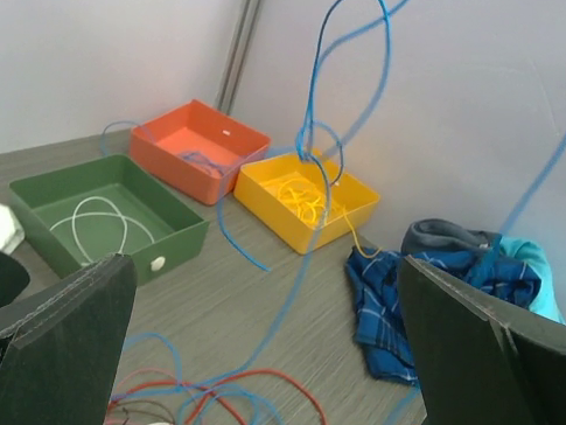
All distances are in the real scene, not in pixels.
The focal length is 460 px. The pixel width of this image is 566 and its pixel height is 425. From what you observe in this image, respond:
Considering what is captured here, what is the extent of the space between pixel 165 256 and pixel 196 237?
0.185 feet

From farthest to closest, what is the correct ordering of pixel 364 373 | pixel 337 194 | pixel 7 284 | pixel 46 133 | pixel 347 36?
pixel 337 194 → pixel 347 36 → pixel 46 133 → pixel 364 373 → pixel 7 284

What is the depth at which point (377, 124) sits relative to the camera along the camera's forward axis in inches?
32.38

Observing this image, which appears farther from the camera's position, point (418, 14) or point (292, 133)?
point (292, 133)

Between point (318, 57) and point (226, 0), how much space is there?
8.11 inches

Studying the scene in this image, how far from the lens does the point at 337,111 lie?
0.864 m

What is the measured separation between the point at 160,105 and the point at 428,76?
502 millimetres

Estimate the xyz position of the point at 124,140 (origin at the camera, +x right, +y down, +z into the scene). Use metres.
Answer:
(-0.293, -0.132, 0.840)

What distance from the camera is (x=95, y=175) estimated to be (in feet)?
2.246

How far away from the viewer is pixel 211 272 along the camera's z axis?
2.129 ft

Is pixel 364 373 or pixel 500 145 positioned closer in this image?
pixel 364 373

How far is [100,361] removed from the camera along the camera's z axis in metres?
0.120

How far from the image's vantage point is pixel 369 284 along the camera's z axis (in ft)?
2.284

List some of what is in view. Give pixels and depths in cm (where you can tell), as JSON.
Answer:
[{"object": "yellow tray", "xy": [351, 218], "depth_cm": 79.8}, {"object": "blue cable", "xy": [326, 204]}]

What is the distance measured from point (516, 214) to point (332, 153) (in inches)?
13.59

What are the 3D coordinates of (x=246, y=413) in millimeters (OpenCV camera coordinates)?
(-40, 220, 498)

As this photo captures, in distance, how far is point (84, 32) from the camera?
0.687 meters

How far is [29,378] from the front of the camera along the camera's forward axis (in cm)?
8.4
